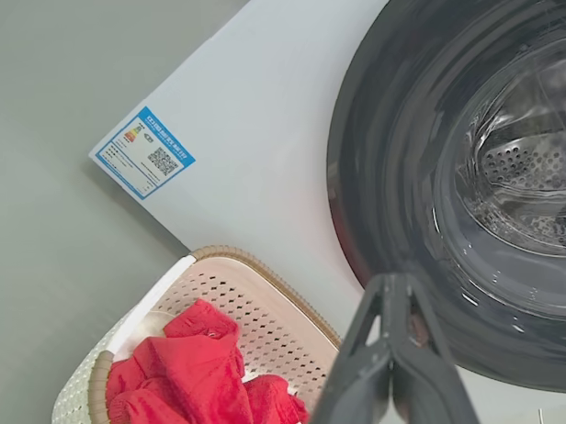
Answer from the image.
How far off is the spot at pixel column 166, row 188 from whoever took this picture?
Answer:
From where the picture was taken, the spot at pixel column 166, row 188 is about 55.9 cm away.
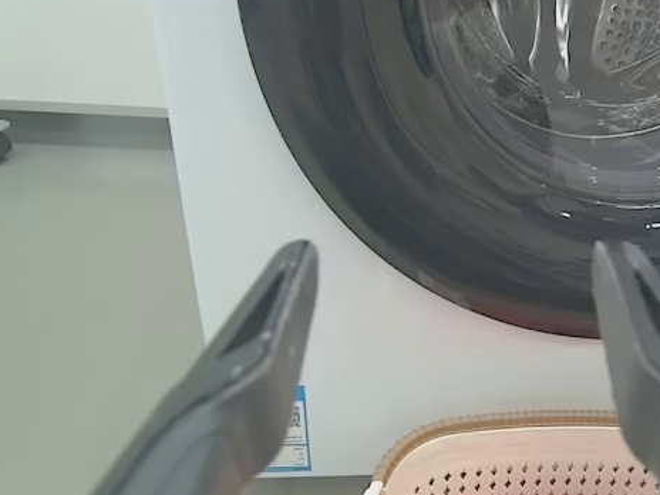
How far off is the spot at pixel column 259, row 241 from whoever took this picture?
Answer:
From where the picture was taken, the spot at pixel column 259, row 241 is about 51.1 cm away.
